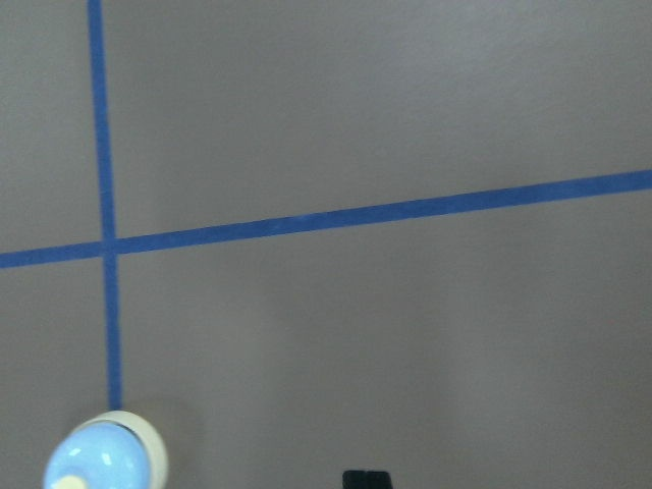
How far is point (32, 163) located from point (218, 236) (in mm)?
139

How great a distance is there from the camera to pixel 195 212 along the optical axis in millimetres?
288

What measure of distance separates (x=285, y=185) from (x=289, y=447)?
0.153m

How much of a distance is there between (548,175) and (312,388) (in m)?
0.179

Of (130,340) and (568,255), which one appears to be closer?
(568,255)

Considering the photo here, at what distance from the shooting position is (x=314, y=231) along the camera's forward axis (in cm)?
27.5

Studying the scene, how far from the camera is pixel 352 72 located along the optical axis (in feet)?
0.908

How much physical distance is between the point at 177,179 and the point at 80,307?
0.103 metres

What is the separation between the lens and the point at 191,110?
0.291m

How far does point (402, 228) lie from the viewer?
0.878 ft

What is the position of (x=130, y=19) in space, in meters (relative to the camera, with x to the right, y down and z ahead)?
(-0.125, -0.143, 0.300)

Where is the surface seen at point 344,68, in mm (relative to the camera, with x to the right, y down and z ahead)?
(11, -103, 277)

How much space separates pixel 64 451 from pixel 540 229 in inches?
11.40

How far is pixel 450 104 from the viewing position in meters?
0.269

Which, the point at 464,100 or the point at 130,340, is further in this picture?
the point at 130,340

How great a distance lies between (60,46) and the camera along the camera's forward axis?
1.007ft

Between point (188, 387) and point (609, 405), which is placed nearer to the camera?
point (609, 405)

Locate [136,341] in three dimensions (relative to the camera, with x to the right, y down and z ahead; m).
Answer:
(-0.118, 0.061, 0.291)

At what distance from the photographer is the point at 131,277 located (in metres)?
0.293

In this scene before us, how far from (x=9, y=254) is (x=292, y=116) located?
207mm

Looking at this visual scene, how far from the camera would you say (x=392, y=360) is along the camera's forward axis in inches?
10.44
